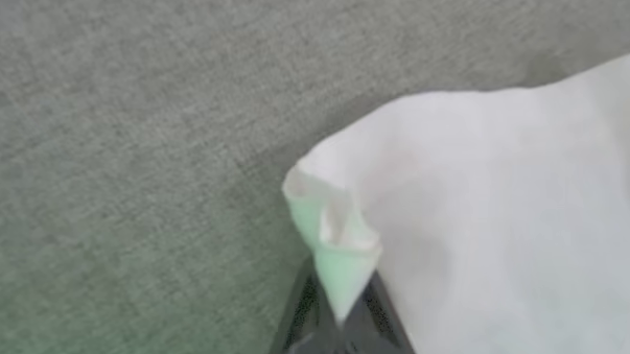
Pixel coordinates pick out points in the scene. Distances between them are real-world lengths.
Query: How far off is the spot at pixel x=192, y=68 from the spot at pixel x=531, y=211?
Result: 9.0 cm.
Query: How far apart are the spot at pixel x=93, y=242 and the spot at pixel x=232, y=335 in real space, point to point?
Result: 3.5 cm.
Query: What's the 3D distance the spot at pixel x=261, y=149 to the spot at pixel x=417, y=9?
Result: 6.7 cm.
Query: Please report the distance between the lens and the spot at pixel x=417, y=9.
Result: 15.4 cm.
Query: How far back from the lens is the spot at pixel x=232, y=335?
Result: 11.2 cm.
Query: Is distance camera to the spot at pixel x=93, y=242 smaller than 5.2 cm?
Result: No.
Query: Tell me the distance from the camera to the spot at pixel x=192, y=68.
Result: 12.8 cm.
